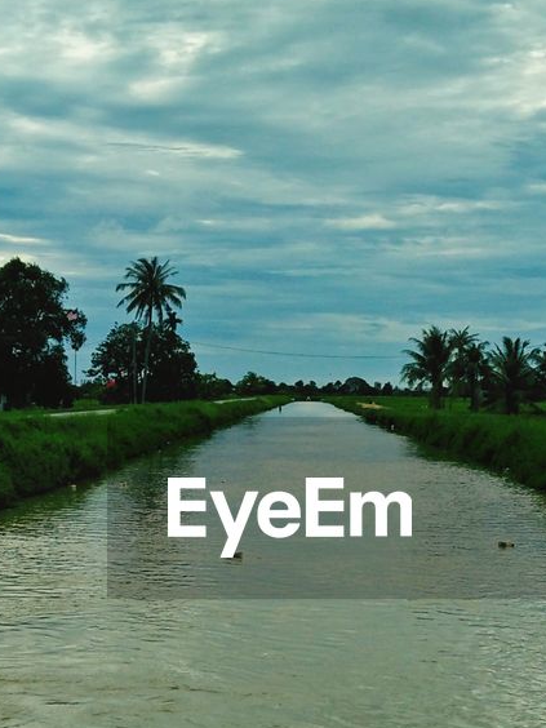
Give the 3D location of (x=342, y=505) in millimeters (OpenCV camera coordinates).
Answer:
(1134, 2309, 19866)

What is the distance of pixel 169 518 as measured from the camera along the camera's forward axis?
1689 centimetres

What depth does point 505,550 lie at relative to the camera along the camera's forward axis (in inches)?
541

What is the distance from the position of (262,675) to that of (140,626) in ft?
5.96

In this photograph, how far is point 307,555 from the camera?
42.3 feet

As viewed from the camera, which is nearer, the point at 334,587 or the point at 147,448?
the point at 334,587

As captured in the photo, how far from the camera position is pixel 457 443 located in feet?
132

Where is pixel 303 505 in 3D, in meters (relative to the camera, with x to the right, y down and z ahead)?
(0.49, 2.25, 19.33)

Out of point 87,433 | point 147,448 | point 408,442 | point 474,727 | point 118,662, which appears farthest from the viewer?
point 408,442

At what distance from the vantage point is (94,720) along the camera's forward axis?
6099 millimetres

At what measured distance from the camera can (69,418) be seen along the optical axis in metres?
33.0

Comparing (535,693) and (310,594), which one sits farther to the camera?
(310,594)

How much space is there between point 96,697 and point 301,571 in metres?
5.24

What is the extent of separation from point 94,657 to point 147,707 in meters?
1.37

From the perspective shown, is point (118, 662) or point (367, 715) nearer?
point (367, 715)

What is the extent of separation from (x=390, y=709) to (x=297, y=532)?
29.2ft

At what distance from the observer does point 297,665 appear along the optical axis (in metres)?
7.41

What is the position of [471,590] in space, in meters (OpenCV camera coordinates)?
(1.76, 2.00, 10.69)

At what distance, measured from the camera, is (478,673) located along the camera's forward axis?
7.25 metres

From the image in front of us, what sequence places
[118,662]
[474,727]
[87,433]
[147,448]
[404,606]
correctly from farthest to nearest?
[147,448] > [87,433] > [404,606] > [118,662] > [474,727]

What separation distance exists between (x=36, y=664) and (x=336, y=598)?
10.6 ft

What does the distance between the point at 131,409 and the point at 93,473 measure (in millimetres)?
20599

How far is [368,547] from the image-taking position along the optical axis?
540 inches
